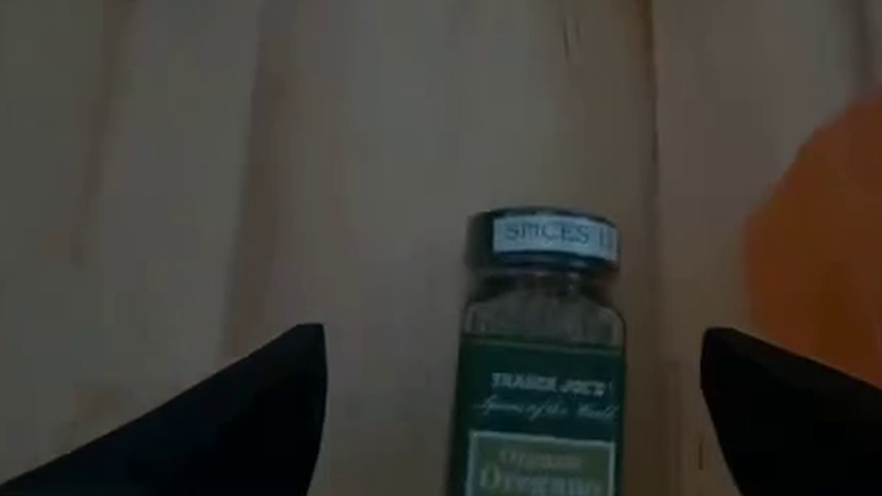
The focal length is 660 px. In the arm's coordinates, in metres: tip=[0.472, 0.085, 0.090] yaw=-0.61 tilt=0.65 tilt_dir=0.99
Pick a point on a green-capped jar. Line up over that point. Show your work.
Green-capped jar: pixel (554, 267)
Going straight down, the gripper lands at: (505, 389)
Offset right in the picture ≈ 0.011 m
Offset up in the picture ≈ 0.027 m
Picture right, in the arm's axes = (cos(yaw), sin(yaw)) = (cos(-0.61), sin(-0.61)) = (0.820, -0.573)
Picture up, in the arm's axes = (-sin(yaw), cos(yaw)) = (0.573, 0.820)
Move = offset right · picture right + offset up · picture up = 0.011 · (0.820, -0.573) + 0.027 · (0.573, 0.820) = (0.024, 0.016) m
Target = tip + move = (0.472, 0.085) + (0.024, 0.016) = (0.496, 0.101) m
Distance to move = √(0.024² + 0.016²) = 0.029 m
Lined up before moving (within 0.02 m)? 0.029 ≥ 0.02, so no
